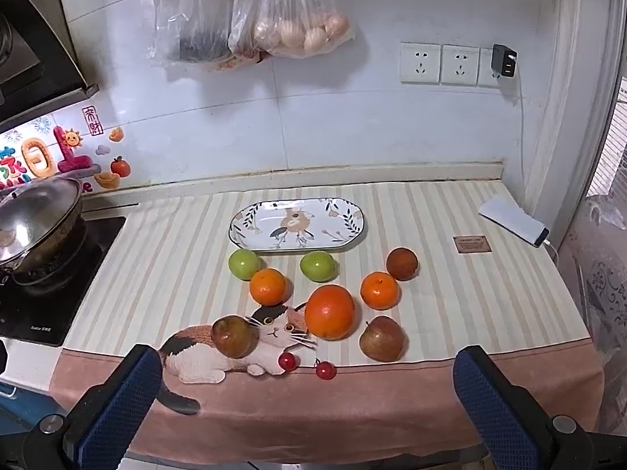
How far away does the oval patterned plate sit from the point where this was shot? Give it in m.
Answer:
0.74 m
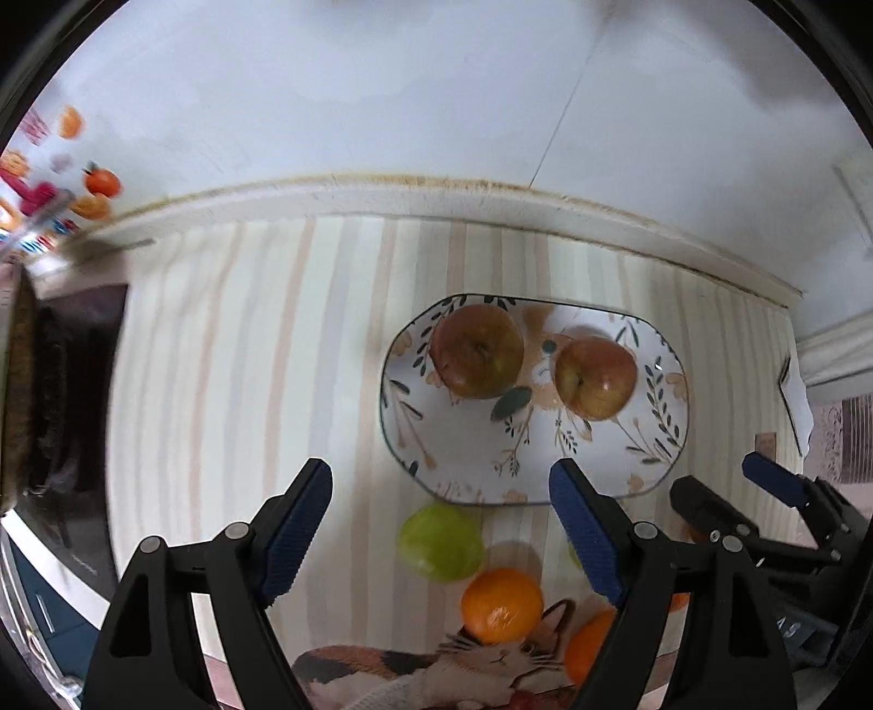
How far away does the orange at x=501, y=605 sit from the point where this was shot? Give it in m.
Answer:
0.19 m
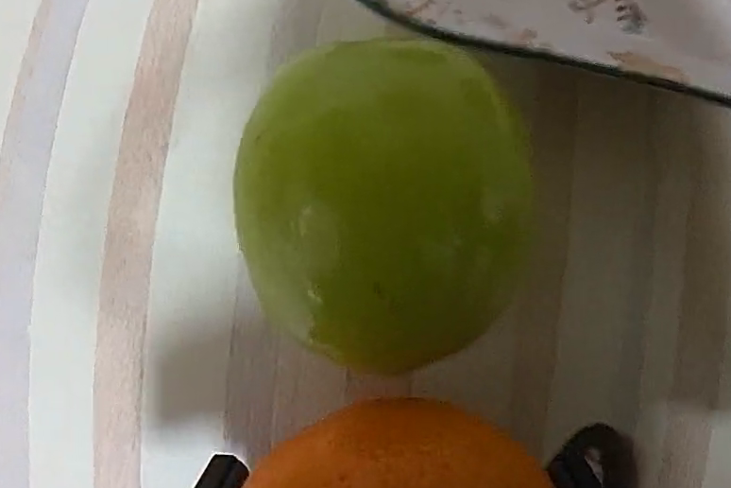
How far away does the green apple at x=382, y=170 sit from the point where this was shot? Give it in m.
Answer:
0.08 m
